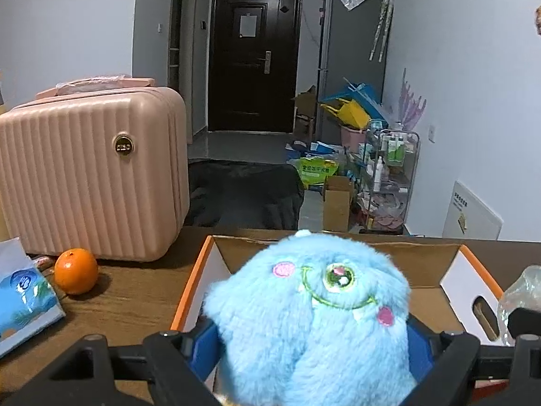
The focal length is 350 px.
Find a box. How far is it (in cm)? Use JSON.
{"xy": [337, 187], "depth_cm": 220.5}
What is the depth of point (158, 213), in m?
0.419
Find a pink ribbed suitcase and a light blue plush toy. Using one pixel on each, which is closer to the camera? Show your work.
Pink ribbed suitcase: at (91, 164), depth ≈ 37.0 cm
Light blue plush toy: at (311, 318), depth ≈ 12.3 cm
Comparison: 12.3 < 37.0
Closer: light blue plush toy
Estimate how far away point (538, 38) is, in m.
0.821
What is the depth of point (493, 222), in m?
1.151
